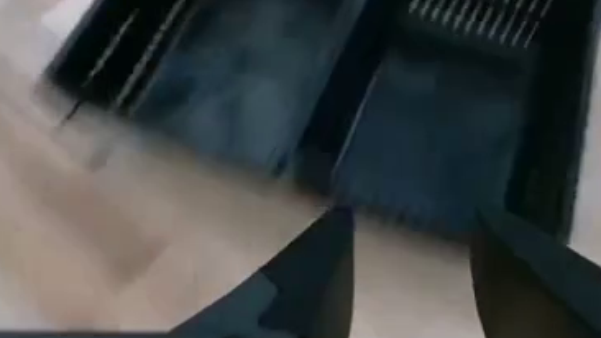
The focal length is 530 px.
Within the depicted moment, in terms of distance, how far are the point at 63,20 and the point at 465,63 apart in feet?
0.916

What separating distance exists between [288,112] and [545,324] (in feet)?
0.826

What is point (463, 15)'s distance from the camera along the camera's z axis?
0.308m

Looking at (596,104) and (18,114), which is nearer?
(596,104)

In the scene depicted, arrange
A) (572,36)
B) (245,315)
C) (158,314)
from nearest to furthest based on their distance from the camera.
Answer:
(245,315) → (572,36) → (158,314)

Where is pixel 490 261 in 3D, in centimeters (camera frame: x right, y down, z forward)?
(3.3, 1.6, 8.9)

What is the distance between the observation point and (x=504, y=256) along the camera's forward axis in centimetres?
8.2

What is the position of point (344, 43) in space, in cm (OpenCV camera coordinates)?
(2.1, -5.9, 24.6)

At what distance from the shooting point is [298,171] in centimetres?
22.7

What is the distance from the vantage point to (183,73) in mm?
320

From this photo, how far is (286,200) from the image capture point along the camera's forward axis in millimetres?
337

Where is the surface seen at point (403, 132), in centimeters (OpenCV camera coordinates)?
(6.1, -2.2, 30.9)

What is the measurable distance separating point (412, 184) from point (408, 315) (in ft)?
0.255

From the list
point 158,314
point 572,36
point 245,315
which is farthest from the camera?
point 158,314

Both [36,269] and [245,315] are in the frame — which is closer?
[245,315]

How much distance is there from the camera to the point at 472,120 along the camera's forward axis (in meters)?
0.307

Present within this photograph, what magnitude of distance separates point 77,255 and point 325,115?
17.9cm

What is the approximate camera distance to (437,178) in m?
0.298

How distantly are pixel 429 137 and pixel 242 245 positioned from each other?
12.9 centimetres

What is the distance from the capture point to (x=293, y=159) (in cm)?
22.5

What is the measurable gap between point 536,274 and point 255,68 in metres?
0.266

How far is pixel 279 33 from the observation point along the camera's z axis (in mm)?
325
